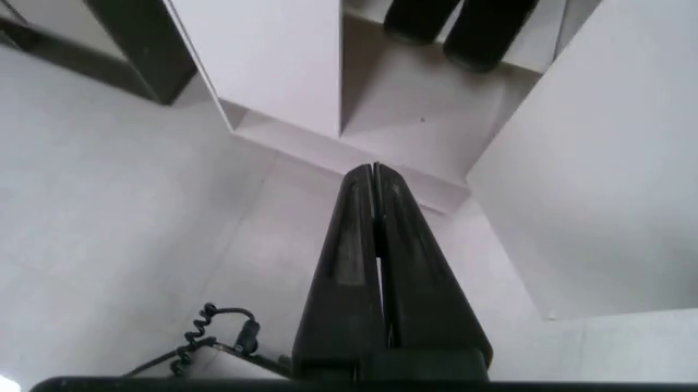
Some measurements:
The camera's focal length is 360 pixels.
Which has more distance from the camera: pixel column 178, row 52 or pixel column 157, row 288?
pixel column 178, row 52
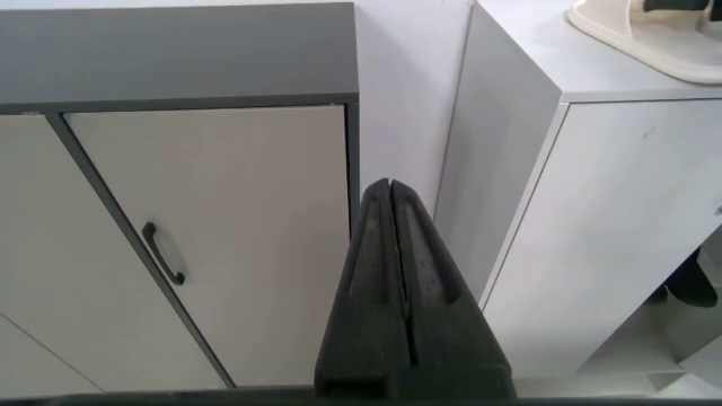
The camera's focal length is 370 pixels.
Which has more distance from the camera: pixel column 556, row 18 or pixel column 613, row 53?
pixel column 556, row 18
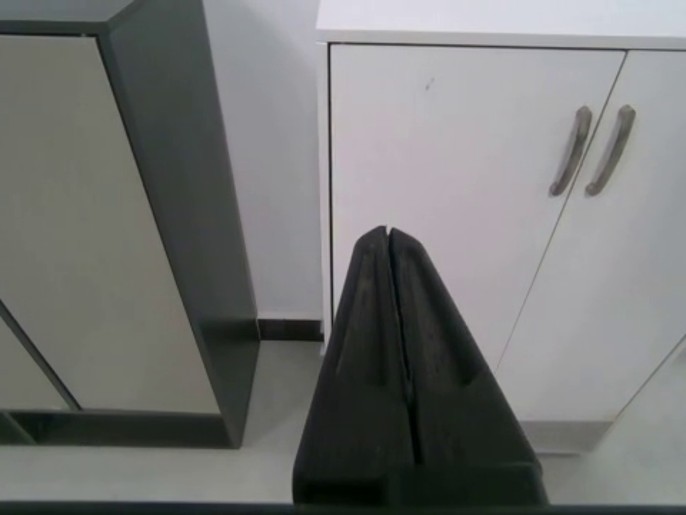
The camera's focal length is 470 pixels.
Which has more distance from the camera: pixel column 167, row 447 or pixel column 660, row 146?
pixel column 167, row 447
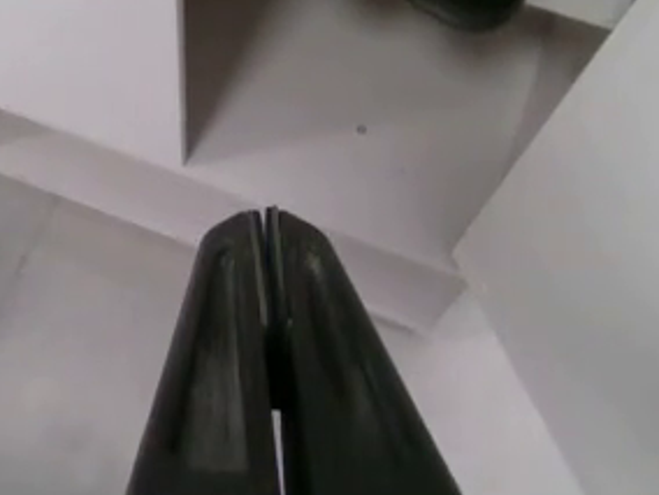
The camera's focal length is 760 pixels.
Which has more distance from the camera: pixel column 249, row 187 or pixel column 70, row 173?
pixel column 70, row 173
